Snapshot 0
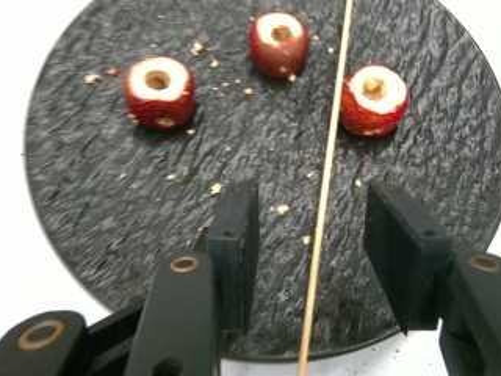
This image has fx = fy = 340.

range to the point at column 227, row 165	15 cm
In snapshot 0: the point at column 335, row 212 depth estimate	14 cm
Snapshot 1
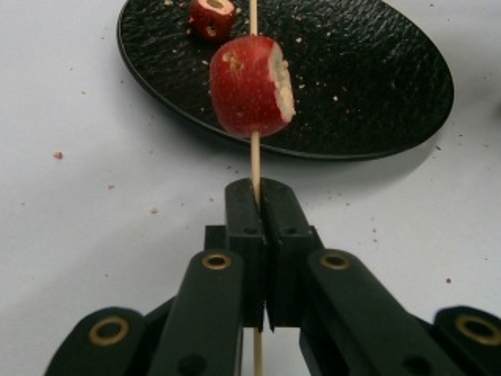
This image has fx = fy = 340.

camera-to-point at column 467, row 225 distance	18 cm
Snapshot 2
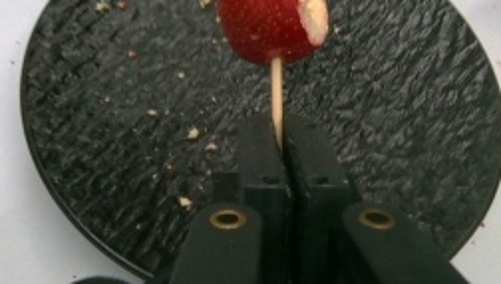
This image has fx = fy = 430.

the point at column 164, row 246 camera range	15 cm
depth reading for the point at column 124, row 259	14 cm
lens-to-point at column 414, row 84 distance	21 cm
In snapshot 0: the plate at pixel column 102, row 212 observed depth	14 cm
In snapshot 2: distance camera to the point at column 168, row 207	16 cm
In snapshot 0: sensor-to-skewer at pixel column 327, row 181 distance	15 cm
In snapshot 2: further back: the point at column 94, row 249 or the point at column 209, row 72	the point at column 209, row 72
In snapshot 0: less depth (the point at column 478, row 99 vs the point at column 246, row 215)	the point at column 246, row 215
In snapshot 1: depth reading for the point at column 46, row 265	13 cm
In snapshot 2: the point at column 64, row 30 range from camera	18 cm
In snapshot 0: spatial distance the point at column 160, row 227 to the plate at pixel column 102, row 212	2 cm
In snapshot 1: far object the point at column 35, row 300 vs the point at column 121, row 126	the point at column 121, row 126
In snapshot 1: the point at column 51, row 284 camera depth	12 cm
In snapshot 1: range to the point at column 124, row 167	16 cm
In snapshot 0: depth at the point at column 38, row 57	19 cm
